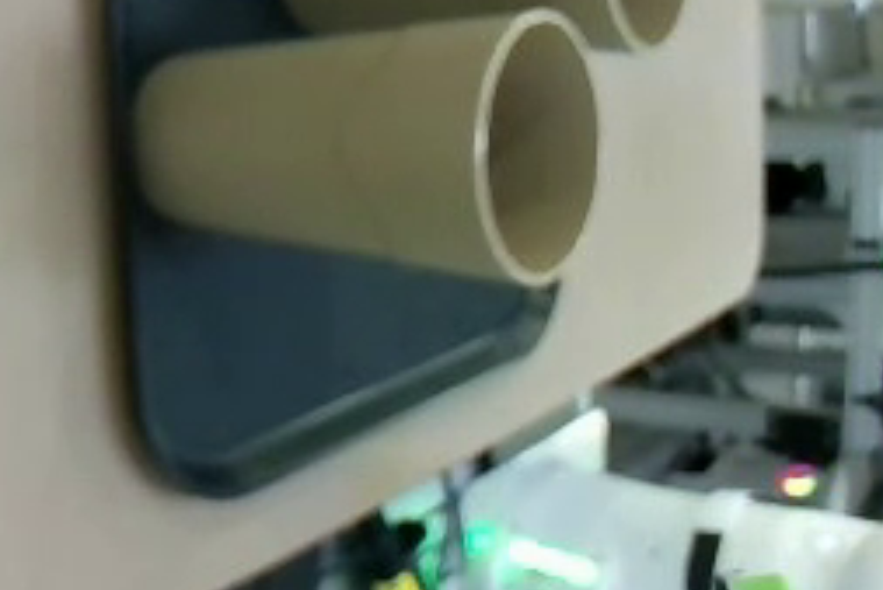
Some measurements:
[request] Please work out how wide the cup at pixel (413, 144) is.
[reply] 7.2 cm
